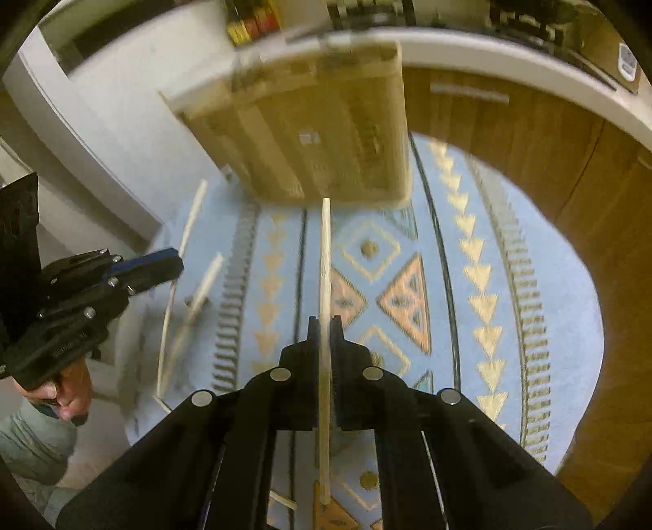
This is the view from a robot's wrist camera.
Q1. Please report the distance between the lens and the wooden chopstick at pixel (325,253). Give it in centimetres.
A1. 13.7cm

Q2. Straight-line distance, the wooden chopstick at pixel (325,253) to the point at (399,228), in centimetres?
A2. 12.1cm

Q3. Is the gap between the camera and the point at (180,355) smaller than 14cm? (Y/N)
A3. N

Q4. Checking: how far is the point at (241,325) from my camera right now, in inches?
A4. 9.4in

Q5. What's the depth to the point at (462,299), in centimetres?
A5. 18.6cm

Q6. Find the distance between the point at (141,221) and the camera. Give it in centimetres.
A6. 59.8cm

